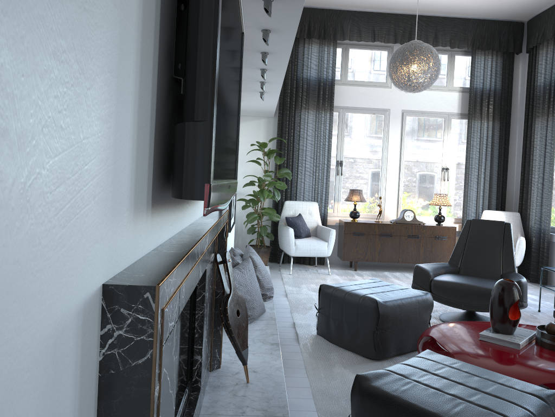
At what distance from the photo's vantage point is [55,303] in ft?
1.69

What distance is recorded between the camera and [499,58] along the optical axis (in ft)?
20.6

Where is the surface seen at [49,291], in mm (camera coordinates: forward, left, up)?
(499, 238, -106)

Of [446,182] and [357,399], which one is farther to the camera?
[446,182]

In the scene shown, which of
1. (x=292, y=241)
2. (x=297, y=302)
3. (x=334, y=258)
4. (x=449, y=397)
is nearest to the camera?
(x=449, y=397)

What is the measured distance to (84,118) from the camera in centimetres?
58

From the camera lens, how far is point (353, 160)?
637 cm

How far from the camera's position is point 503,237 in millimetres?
4088

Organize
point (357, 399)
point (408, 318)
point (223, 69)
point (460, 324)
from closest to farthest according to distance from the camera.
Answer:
1. point (223, 69)
2. point (357, 399)
3. point (460, 324)
4. point (408, 318)

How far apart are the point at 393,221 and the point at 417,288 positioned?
7.14 feet

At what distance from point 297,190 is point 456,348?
3.92 meters

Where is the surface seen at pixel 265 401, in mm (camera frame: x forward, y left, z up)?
(2004, 49, -884)

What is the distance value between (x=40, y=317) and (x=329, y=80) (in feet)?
19.7

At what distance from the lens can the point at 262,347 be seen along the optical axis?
2.64 metres

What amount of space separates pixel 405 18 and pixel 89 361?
633cm

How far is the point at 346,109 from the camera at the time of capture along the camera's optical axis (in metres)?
6.33

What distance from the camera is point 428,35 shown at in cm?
617

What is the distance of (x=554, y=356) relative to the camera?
7.51ft

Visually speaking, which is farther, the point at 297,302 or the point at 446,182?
the point at 446,182

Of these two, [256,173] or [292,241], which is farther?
[256,173]

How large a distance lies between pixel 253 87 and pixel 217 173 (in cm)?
325

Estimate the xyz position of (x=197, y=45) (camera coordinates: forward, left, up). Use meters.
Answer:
(0.95, 0.16, 0.28)

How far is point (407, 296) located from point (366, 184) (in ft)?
11.0
